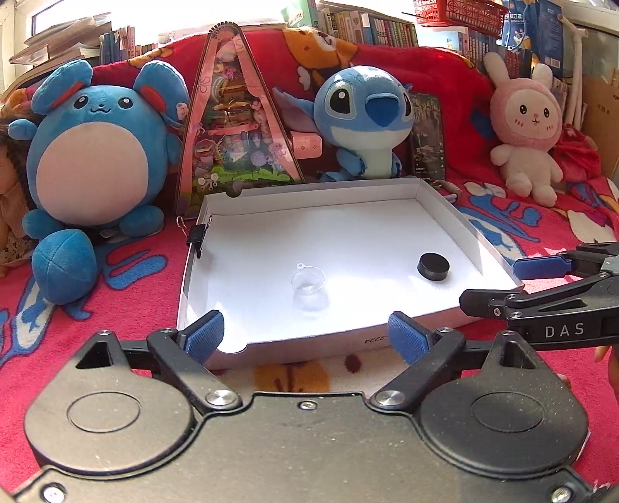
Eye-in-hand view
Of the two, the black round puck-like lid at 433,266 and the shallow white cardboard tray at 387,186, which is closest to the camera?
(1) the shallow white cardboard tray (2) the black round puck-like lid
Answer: (2)
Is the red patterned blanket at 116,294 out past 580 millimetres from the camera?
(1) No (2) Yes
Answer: (1)
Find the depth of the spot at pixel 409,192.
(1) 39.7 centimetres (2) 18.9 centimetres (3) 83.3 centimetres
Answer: (1)
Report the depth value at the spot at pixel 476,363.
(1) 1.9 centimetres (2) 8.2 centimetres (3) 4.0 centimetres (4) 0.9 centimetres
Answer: (2)
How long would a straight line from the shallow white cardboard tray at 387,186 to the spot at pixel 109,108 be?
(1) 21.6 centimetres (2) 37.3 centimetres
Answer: (2)
